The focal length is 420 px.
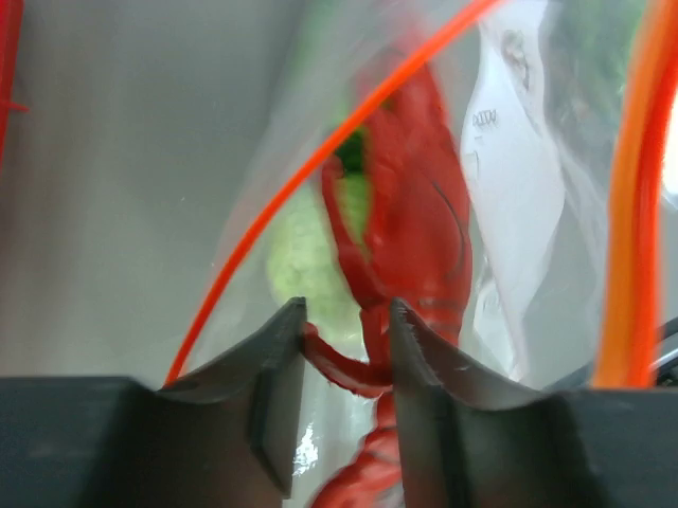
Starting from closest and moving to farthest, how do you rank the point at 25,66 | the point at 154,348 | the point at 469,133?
the point at 25,66, the point at 154,348, the point at 469,133

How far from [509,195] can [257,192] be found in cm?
20.6

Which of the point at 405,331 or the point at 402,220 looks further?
the point at 402,220

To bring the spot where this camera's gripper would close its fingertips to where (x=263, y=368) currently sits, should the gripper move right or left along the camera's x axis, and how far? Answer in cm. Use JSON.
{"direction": "left", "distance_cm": 1.8}

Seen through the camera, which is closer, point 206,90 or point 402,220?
point 402,220

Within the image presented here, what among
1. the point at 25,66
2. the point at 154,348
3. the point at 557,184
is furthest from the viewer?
the point at 557,184

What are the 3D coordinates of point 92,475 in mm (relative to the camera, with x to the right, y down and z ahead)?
(-20, 18, 33)

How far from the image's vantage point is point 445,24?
0.975 ft

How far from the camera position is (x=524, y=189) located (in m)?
0.347

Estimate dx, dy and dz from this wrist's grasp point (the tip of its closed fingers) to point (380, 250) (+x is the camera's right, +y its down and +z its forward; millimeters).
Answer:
(13, -21, 14)

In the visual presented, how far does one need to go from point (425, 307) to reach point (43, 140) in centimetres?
22.7

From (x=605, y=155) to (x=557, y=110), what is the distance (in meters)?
0.061

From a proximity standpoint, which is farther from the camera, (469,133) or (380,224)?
(469,133)

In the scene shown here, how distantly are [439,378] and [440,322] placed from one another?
0.085 metres

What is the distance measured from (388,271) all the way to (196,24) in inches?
7.72

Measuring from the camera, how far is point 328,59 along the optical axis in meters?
0.275

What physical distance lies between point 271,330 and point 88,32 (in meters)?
0.222

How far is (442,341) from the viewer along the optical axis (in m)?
0.102

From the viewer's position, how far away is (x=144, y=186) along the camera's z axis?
0.251 m

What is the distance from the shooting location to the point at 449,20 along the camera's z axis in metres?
0.297

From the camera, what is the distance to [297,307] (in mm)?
133

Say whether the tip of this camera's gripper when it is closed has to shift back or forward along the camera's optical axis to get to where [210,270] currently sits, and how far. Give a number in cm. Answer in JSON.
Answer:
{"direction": "forward", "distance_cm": 12.6}

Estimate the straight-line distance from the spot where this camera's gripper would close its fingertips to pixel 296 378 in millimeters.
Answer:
36

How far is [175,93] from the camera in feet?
0.811

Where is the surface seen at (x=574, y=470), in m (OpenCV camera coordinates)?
(0.018, 0.017, 0.033)

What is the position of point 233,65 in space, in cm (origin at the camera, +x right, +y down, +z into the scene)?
(-6.9, -11.8, 25.5)

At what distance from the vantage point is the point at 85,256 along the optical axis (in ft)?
0.812
